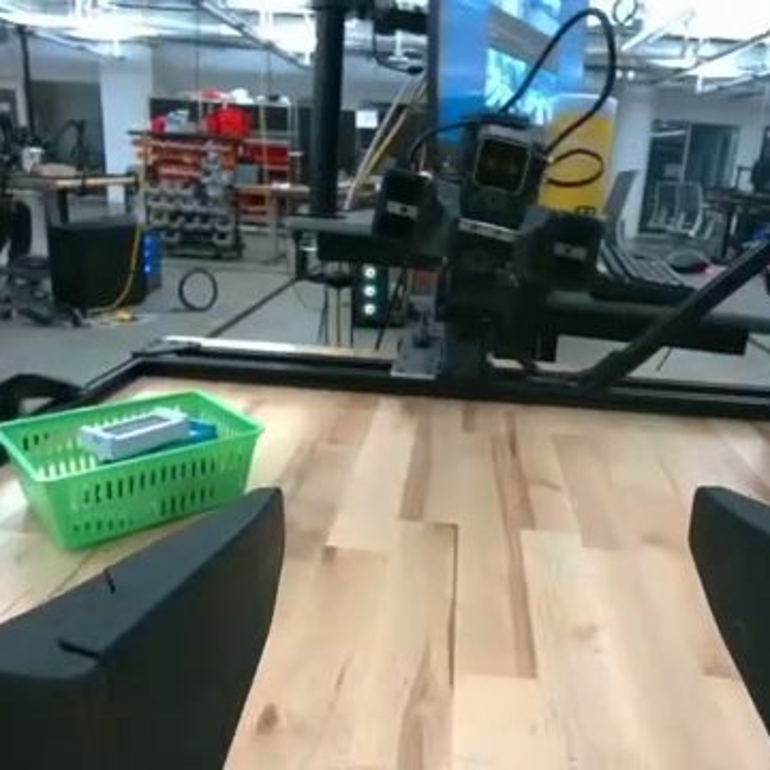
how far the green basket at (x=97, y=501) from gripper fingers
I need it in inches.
15.4 in

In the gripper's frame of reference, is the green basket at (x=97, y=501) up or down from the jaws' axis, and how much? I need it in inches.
down by 6.2 in

